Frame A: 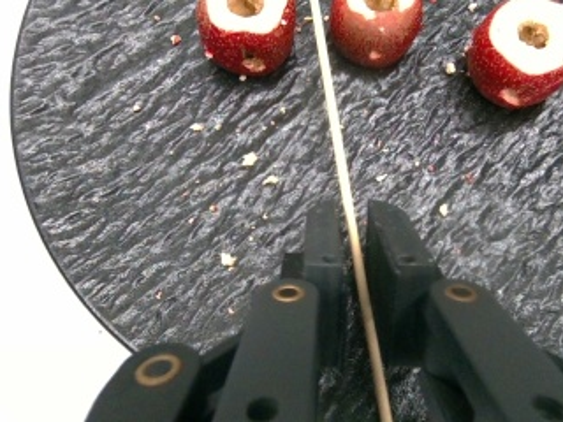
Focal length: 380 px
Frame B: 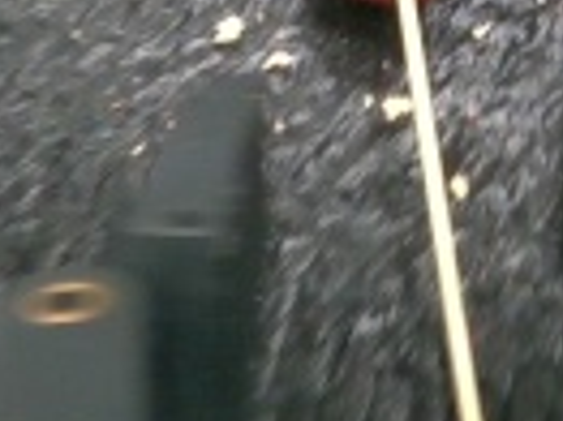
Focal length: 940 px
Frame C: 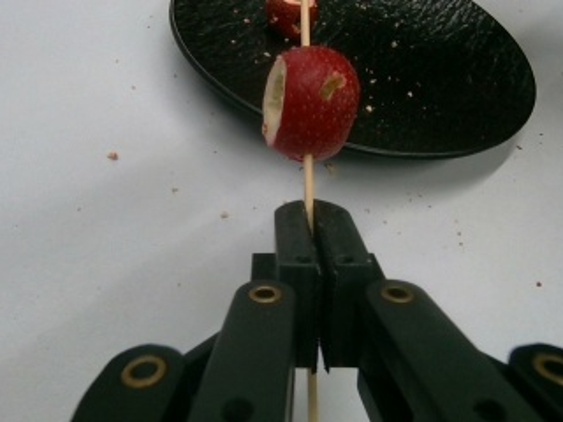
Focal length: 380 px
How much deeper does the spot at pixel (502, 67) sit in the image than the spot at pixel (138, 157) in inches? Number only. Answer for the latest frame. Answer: 2.4
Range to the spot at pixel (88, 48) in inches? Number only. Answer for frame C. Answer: 8.0
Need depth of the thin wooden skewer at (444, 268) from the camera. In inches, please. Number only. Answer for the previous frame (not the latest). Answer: 5.0
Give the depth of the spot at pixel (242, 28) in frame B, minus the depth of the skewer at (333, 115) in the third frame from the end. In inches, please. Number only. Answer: 1.3
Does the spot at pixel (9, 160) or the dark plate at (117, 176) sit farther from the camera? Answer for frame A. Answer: spot at pixel (9, 160)
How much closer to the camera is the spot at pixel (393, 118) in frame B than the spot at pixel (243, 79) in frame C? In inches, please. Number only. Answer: 1.4
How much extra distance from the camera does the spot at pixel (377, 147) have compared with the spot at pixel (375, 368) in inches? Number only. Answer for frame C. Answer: 3.6
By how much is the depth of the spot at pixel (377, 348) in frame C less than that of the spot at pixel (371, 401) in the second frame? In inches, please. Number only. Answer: 2.1
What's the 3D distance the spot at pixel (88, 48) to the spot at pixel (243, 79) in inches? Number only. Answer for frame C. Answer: 3.7
